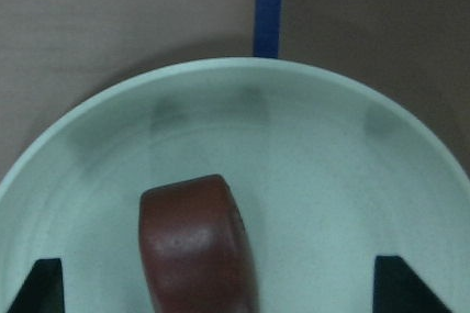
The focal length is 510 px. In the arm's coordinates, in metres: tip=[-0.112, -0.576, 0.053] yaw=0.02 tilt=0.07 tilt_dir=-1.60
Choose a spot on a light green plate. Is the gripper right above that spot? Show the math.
Light green plate: at (339, 178)
Going straight down, the gripper lands at: (212, 255)
Offset right in the picture ~ 0.052 m
Offset up in the picture ~ 0.013 m
Picture right, in the arm's axes = (cos(yaw), sin(yaw)) = (cos(0.02), sin(0.02)) = (1.000, 0.020)
Picture up, in the arm's axes = (-sin(yaw), cos(yaw)) = (-0.020, 1.000)
Move = offset right * picture right + offset up * picture up = 0.052 * (1.000, 0.020) + 0.013 * (-0.020, 1.000) = (0.052, 0.014) m
New position = tip + move = (-0.112, -0.576) + (0.052, 0.014) = (-0.060, -0.562) m
Distance to move = sqrt(0.052**2 + 0.014**2) = 0.054 m
Lined up (within 0.02 m)? 0.054 >= 0.02, so no
